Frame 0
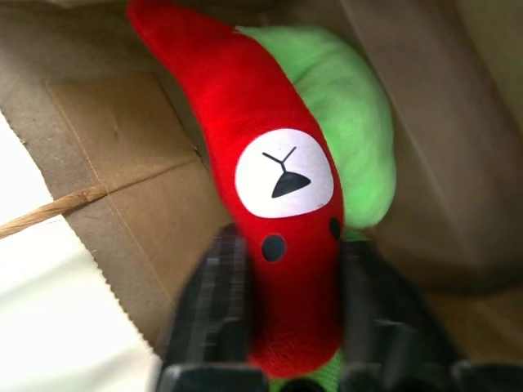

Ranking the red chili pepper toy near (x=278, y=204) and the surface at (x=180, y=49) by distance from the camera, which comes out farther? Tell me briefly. The surface at (x=180, y=49) is the farther one.
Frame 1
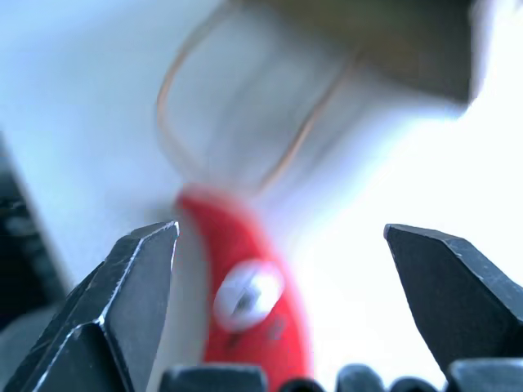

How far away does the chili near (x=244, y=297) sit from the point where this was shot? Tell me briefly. Roughly 12.6 centimeters.
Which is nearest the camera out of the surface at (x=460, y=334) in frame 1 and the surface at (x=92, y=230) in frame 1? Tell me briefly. The surface at (x=460, y=334) in frame 1 is the nearer one.
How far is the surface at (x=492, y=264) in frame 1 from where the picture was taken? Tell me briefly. Maybe 6.9 centimeters.
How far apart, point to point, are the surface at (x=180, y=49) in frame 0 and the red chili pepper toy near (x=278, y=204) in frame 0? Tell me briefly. approx 6.1 centimeters
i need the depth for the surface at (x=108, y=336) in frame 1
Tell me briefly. About 5.9 centimeters.
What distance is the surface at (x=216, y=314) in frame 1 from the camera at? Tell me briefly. I'd say 13.0 centimeters.
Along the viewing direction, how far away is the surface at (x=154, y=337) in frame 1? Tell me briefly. Roughly 7.7 centimeters from the viewpoint.
